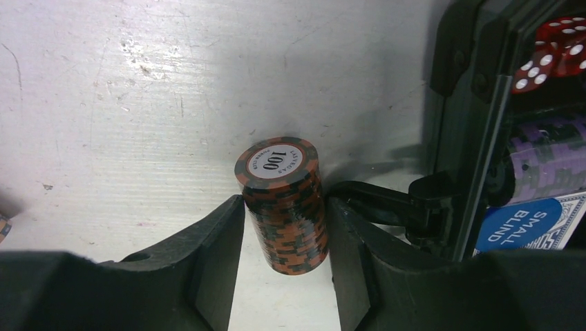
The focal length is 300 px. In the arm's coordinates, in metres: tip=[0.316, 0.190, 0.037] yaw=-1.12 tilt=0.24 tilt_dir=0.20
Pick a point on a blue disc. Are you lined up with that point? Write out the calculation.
Blue disc: at (522, 224)
Spot straight below the gripper: (284, 201)
Error right in the picture ≈ 0.132 m
Error up in the picture ≈ -0.021 m
Picture right, in the arm's axes = (cos(yaw), sin(yaw)) = (cos(-1.12), sin(-1.12)) = (0.436, -0.900)
Picture up, in the arm's axes = (-sin(yaw), cos(yaw)) = (0.900, 0.436)
Move = error right · picture right + error up · picture up = 0.132 · (0.436, -0.900) + (-0.021) · (0.900, 0.436) = (0.039, -0.128) m
New position = tip + move = (0.316, 0.190) + (0.039, -0.128) = (0.355, 0.062) m
Length of the move = √(0.039² + (-0.128)²) = 0.134 m
Lined up (within 0.02 m)? 0.134 ≥ 0.02, so no
